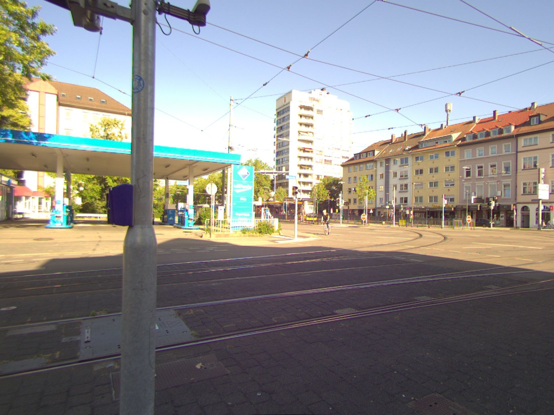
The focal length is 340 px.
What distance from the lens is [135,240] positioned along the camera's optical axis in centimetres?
1511

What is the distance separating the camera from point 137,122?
1.57 metres

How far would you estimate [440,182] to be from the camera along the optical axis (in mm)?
65397

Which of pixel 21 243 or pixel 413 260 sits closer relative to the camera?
pixel 413 260

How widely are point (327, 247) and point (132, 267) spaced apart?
23.8 ft

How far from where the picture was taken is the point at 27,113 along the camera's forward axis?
48.8 meters

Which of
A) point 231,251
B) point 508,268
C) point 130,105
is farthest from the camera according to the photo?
point 231,251

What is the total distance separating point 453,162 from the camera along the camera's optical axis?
63.1m

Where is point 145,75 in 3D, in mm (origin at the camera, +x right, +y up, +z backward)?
(-639, 614, -1685)

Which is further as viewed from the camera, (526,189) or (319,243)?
(526,189)

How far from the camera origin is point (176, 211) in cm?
2761

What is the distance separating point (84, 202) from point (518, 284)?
5351 centimetres

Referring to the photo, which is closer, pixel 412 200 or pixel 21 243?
pixel 21 243

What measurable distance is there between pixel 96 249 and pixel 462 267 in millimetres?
12302

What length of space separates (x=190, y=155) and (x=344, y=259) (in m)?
15.9

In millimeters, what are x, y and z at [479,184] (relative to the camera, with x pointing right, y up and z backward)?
(35659, 3802, -58743)

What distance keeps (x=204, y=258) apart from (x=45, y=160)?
2409cm

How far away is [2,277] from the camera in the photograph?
22.0ft

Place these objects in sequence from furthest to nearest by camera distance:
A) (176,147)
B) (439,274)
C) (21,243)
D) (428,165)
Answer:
(428,165) > (176,147) > (21,243) > (439,274)

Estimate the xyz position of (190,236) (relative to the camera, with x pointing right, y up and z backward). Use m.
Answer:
(-4.29, -1.39, -17.08)

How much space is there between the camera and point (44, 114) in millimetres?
49774

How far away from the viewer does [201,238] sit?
53.3ft

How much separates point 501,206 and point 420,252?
179 feet
